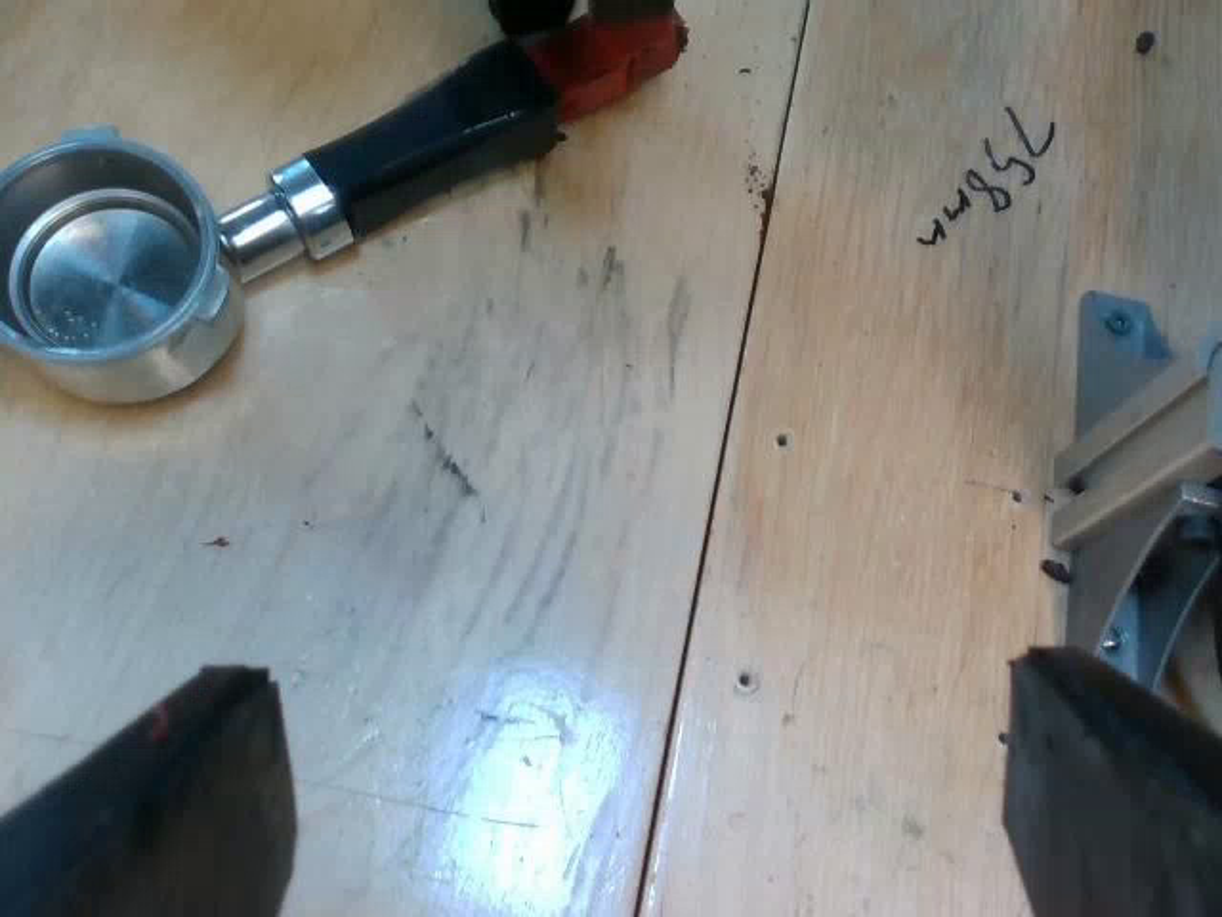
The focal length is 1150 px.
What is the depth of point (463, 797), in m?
0.284
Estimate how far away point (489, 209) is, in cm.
34.4
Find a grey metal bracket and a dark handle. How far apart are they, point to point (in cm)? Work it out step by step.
Grey metal bracket: at (1138, 530), depth ≈ 29.3 cm
Dark handle: at (485, 119), depth ≈ 32.5 cm
Difference across the image ≈ 20.3 cm
Depth difference = 32.5 − 29.3 = 3.2 cm
Total distance = √(difference across the image² + depth difference²) = √(20.3² + 3.2²) = 20.6 cm
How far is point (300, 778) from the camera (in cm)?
28.1
